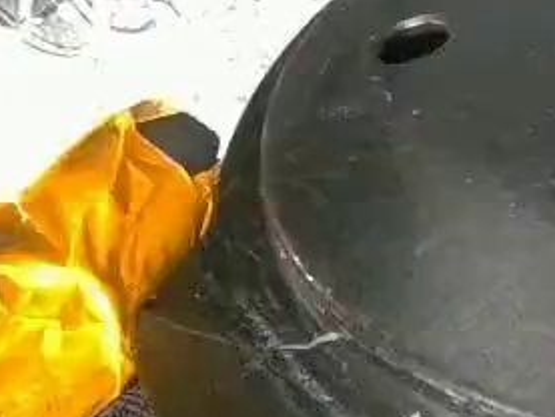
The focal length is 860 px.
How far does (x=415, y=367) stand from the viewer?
7.0 cm

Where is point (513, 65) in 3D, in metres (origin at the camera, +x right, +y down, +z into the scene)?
(0.024, -0.015, 0.088)

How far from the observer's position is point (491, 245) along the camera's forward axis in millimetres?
73

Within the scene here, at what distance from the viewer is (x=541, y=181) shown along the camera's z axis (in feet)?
0.244

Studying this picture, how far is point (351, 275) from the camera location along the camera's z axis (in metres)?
0.081

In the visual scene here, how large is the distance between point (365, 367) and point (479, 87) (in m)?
0.032

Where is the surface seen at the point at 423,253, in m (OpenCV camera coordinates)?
(0.013, 0.004, 0.077)

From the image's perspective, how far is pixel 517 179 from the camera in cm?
7.7

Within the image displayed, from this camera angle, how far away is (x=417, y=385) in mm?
70

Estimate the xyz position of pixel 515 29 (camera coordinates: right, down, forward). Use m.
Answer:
(0.026, -0.020, 0.093)

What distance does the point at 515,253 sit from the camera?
7.0 cm

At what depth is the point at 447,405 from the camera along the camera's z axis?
68 mm

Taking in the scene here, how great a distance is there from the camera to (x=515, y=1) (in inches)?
3.82
